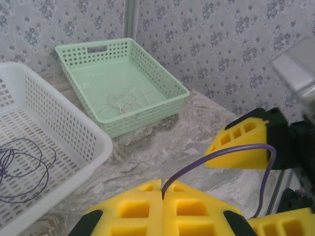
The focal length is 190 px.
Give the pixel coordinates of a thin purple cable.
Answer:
(221, 153)

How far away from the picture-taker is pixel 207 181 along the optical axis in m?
0.435

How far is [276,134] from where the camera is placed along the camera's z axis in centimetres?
15.8

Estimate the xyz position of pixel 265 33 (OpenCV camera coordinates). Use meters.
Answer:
(0.290, -0.234, 0.524)

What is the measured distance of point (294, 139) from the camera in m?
0.161

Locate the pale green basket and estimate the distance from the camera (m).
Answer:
[123,79], 0.636 m

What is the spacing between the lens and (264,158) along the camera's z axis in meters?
0.175

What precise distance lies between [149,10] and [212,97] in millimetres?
401

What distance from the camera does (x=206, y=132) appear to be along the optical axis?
1.778ft

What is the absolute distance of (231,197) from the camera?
41.9 cm

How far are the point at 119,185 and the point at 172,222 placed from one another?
36.1 centimetres

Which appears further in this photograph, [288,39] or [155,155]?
[288,39]

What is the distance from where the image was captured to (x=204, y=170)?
0.454 meters

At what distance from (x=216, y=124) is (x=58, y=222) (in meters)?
0.449

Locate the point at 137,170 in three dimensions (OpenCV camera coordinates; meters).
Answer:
(-0.049, 0.113, 0.424)

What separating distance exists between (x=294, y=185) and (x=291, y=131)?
40.9 cm

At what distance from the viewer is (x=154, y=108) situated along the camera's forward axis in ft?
1.517

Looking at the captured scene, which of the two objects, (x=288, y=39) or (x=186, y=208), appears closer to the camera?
(x=186, y=208)

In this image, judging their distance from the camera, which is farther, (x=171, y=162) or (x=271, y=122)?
(x=171, y=162)
